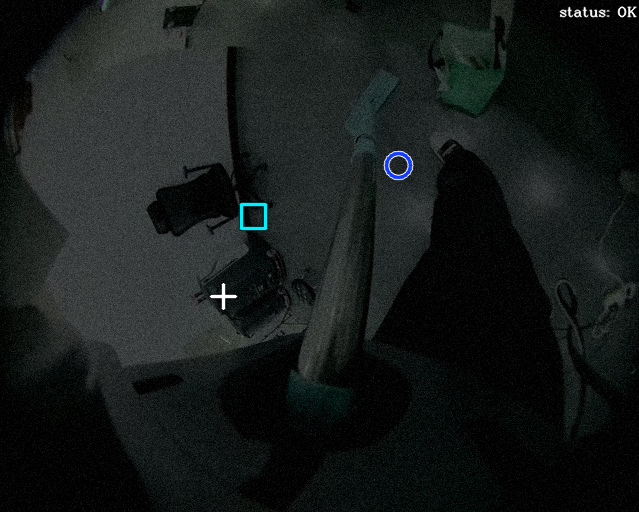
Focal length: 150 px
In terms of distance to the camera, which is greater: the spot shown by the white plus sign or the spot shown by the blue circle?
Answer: The more distant is the spot shown by the white plus sign.
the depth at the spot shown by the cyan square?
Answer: The camera is 7 feet from the spot shown by the cyan square.
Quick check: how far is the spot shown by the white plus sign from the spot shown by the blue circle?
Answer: approx 7 feet
